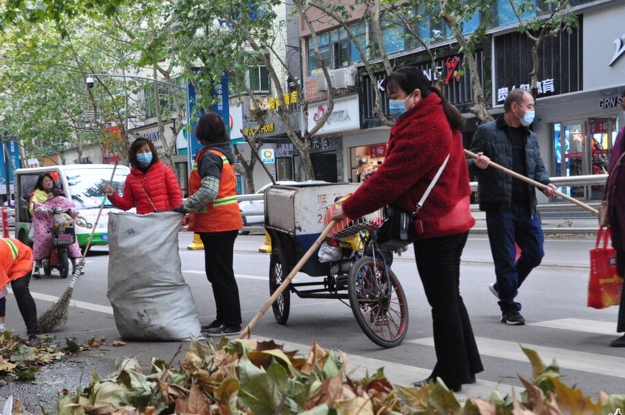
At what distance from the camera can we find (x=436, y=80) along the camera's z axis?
27.6 m

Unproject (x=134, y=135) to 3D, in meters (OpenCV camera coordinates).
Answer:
(-10.48, -4.21, 50.16)

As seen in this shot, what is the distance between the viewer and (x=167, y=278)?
6770 millimetres

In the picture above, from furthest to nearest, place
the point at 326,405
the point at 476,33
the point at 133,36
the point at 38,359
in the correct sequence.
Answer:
the point at 133,36 > the point at 476,33 > the point at 38,359 > the point at 326,405

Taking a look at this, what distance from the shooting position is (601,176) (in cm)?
1458

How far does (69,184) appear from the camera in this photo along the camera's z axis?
59.9ft

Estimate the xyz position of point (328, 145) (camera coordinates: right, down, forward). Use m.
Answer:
(0.69, -2.67, 36.66)

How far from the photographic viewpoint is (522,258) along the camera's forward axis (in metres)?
7.03

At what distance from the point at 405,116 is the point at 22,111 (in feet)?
132

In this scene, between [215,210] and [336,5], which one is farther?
[336,5]

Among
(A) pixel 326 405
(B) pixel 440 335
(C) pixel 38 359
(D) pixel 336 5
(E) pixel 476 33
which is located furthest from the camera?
(D) pixel 336 5

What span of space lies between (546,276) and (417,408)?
305 inches

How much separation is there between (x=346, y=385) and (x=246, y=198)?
20.9 meters

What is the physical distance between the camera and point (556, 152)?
2618 centimetres

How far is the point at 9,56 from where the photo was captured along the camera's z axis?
37.2 m

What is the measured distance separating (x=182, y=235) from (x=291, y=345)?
19.3 meters

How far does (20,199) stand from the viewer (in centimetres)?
1730

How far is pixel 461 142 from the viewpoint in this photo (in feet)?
15.1

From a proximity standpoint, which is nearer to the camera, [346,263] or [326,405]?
[326,405]

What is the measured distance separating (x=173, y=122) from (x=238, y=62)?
19125 mm

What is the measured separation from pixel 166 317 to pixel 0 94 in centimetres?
3838

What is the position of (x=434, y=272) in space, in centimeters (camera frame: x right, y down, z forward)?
(63, 34, 435)

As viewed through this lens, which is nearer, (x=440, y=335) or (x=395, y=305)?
(x=440, y=335)
